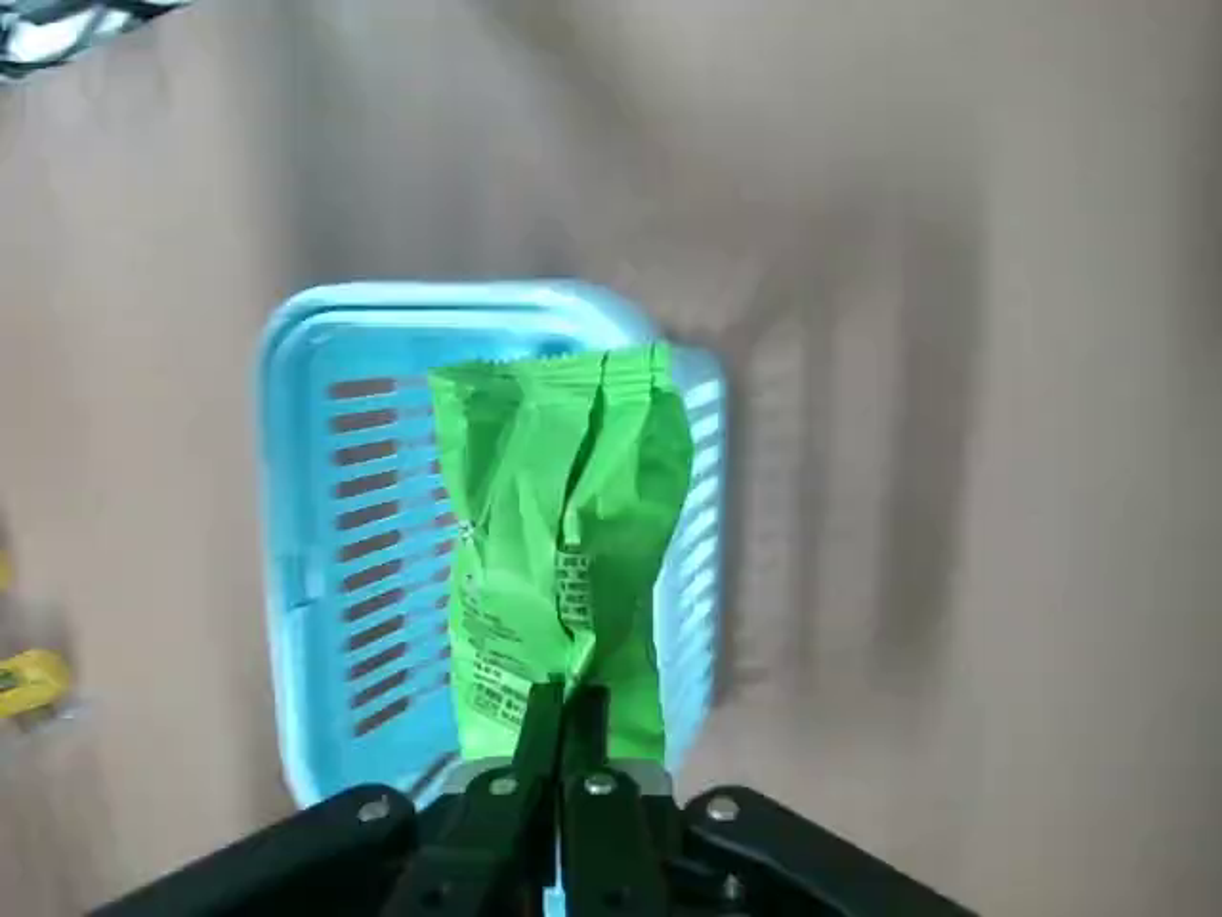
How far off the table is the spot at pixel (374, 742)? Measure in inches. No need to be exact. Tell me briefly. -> Its height is 5 inches.
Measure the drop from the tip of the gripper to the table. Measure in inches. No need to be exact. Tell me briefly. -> I'd estimate 13 inches.
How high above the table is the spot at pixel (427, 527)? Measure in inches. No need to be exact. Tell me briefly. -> It's 3 inches up.
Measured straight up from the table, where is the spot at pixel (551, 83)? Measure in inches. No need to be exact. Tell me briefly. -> Its height is 0 inches.
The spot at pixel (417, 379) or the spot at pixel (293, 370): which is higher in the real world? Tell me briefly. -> The spot at pixel (293, 370) is higher.
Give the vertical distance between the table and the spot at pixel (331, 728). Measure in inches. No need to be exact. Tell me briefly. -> Its height is 6 inches.
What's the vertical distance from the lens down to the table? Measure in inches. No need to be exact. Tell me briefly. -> It's 17 inches up.
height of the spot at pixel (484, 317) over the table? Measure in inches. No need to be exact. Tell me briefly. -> Its height is 7 inches.
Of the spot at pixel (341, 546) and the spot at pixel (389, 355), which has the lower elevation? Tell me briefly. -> It's the spot at pixel (389, 355).
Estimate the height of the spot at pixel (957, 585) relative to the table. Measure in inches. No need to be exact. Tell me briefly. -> Its height is 0 inches.
